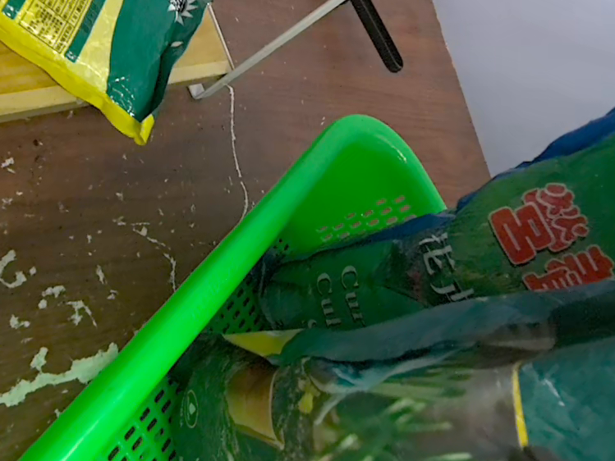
1. From this vantage point, how far off is the spot at <430, 331>? Tell me briefly.
The camera is 0.211 metres from the spot at <430, 331>.
2. In terms of distance from the camera, by what margin does the spot at <342, 307> exceed the spot at <394, 429>? Tell me briefly.
About 0.116 metres further away.
3. Is it the case that the spot at <137, 385> is closer to the camera than the spot at <261, 432>?
yes
4. The spot at <572, 174> — depth? Tell me briefly.
Somewhere near 0.244 metres.
5. Determine whether the spot at <198, 456> is located at a distance greater than 0.6 metres from the camera.
no
6. What is the direct line distance between the spot at <137, 385> and the spot at <342, 307>? Tell me briefly.
0.144 metres
